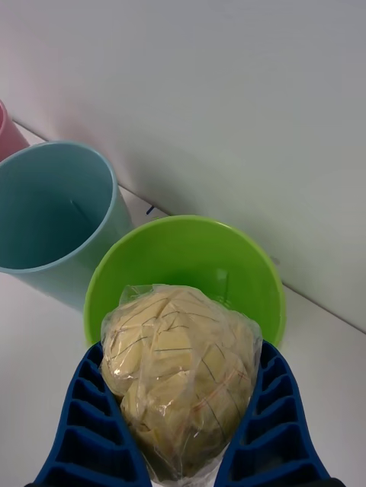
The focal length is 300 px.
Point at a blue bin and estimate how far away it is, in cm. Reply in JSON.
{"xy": [53, 214], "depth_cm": 44.1}
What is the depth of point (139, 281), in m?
0.350
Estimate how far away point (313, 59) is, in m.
0.215
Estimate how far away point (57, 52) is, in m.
0.401
